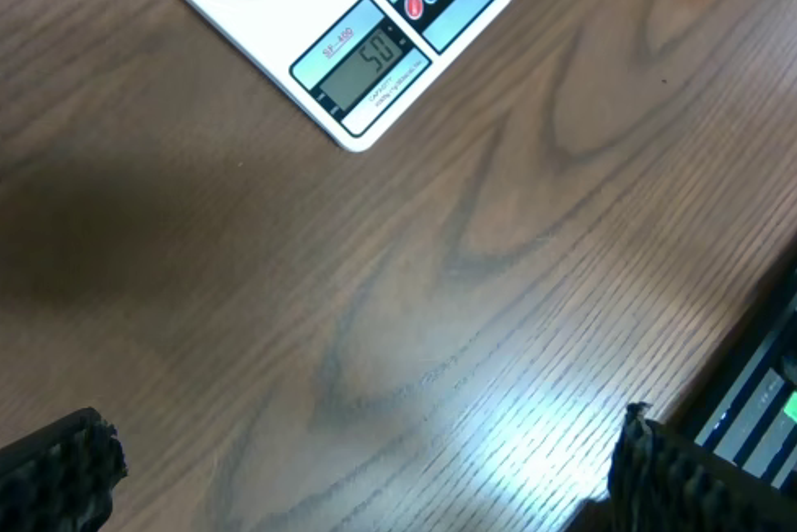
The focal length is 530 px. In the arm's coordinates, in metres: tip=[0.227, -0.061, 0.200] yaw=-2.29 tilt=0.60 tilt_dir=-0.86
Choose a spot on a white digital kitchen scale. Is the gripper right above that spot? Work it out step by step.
White digital kitchen scale: at (354, 30)
Spot straight below the gripper: (330, 367)
Error right in the picture ≈ 0.008 m
Error up in the picture ≈ 0.193 m
Picture right, in the arm's axes = (cos(yaw), sin(yaw)) = (cos(-2.29), sin(-2.29)) = (-0.659, -0.752)
Picture up, in the arm's axes = (-sin(yaw), cos(yaw)) = (0.752, -0.659)
Move = error right × picture right + error up × picture up = 0.008 × (-0.659, -0.752) + 0.193 × (0.752, -0.659) = (0.140, -0.133) m
Target = tip + move = (0.227, -0.061) + (0.140, -0.133) = (0.367, -0.194) m
Length of the move = √(0.140² + (-0.133)²) = 0.193 m
Lined up (within 0.02 m)? 0.193 ≥ 0.02, so no
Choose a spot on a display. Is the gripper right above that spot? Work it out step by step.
Display: at (369, 62)
Spot straight below the gripper: (330, 367)
Error right in the picture ≈ 0.017 m
Error up in the picture ≈ 0.175 m
Picture right, in the arm's axes = (cos(yaw), sin(yaw)) = (cos(-2.29), sin(-2.29)) = (-0.659, -0.752)
Picture up, in the arm's axes = (-sin(yaw), cos(yaw)) = (0.752, -0.659)
Move = error right × picture right + error up × picture up = 0.017 × (-0.659, -0.752) + 0.175 × (0.752, -0.659) = (0.120, -0.128) m
Target = tip + move = (0.227, -0.061) + (0.120, -0.128) = (0.347, -0.189) m
Length of the move = √(0.120² + (-0.128)²) = 0.175 m
Lined up (within 0.02 m)? 0.175 ≥ 0.02, so no
